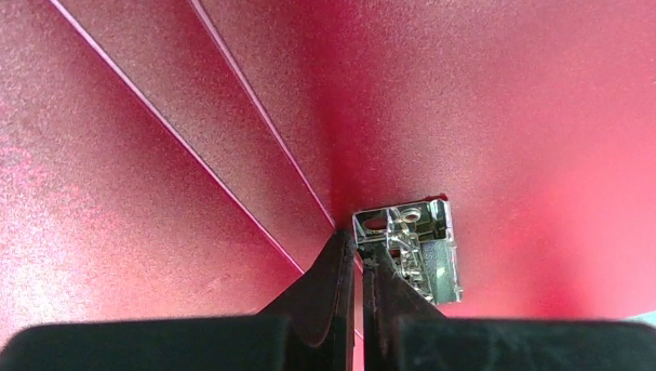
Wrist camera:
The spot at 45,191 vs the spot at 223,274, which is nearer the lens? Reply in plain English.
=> The nearer one is the spot at 45,191.
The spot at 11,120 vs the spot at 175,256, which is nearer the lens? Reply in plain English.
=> The nearer one is the spot at 11,120.
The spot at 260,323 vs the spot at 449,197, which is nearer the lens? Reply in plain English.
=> The nearer one is the spot at 260,323.
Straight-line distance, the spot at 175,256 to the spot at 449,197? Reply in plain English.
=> I'd say 7.5 cm.
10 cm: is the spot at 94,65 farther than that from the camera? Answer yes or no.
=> No
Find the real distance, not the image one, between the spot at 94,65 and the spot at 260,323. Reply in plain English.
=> ~6.0 cm
